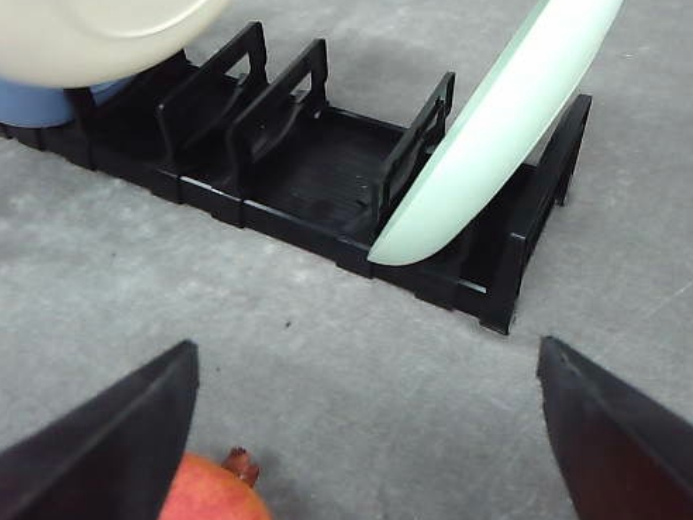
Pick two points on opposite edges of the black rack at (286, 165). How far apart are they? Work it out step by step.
Real size ≈ 12.8 cm
Opposite edges: (249, 227), (322, 41)
Apparent size = √((322 - 249)² + (227 - 41)²) = 200 px
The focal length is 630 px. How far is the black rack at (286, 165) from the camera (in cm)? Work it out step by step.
Distance = focal length · real size / apparent size = 630 · 12.8 / 200 = 40.3 cm
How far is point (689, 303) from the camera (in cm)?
35.0
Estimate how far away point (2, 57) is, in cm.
25.0
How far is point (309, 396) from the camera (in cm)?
32.1
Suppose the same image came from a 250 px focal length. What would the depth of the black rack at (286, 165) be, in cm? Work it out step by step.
Distance = focal length · real size / apparent size = 250 · 12.8 / 200 = 16.0 cm
